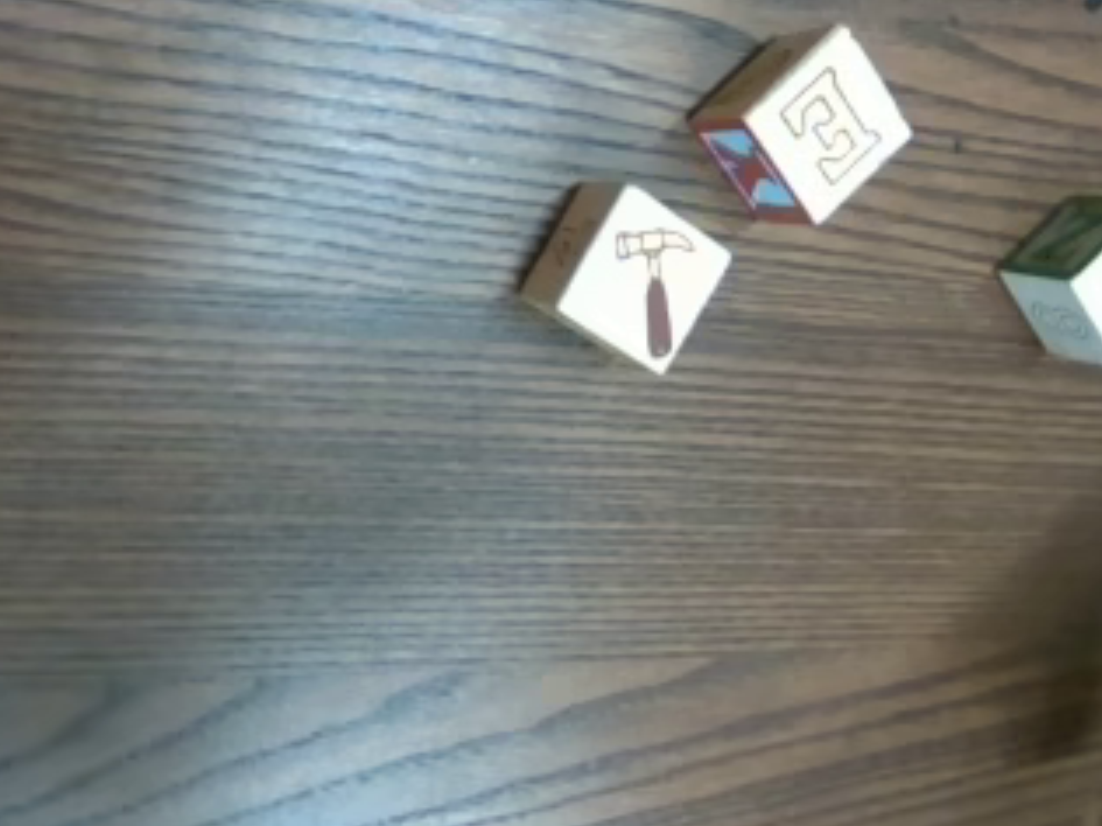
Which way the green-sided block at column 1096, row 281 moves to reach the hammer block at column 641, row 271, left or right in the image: left.
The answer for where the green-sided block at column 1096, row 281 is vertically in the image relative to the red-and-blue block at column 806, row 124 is down.
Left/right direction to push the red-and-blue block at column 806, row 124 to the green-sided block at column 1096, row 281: right.
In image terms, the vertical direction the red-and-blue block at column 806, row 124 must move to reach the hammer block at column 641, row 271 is down.
